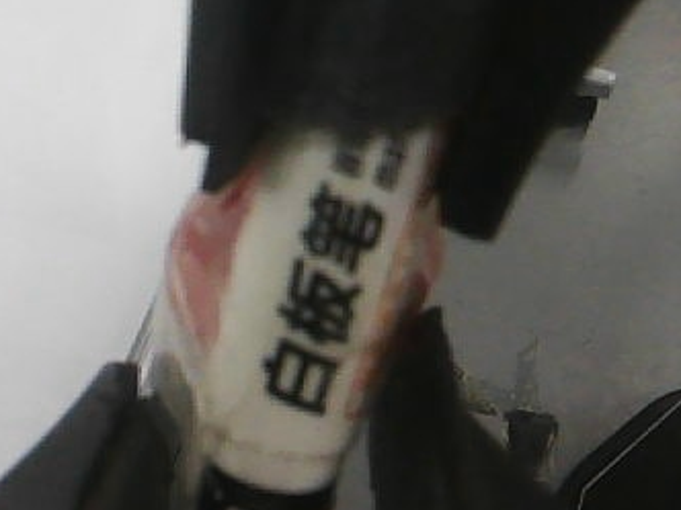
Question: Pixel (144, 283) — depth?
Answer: 37.1 centimeters

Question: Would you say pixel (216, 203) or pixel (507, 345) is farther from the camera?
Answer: pixel (507, 345)

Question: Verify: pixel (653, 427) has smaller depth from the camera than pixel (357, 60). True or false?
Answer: false

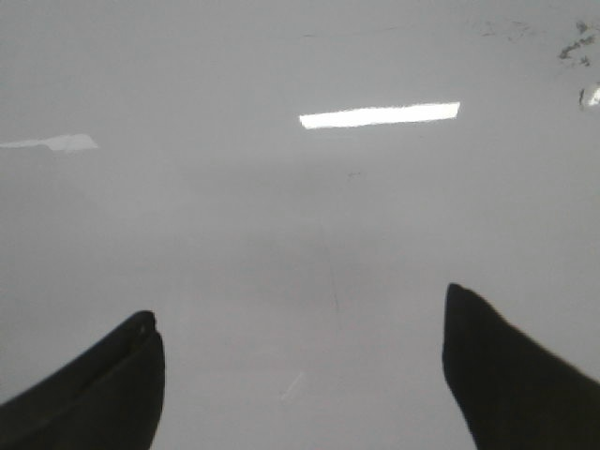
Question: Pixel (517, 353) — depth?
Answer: 8.6 centimeters

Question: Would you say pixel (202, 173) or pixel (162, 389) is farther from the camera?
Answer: pixel (202, 173)

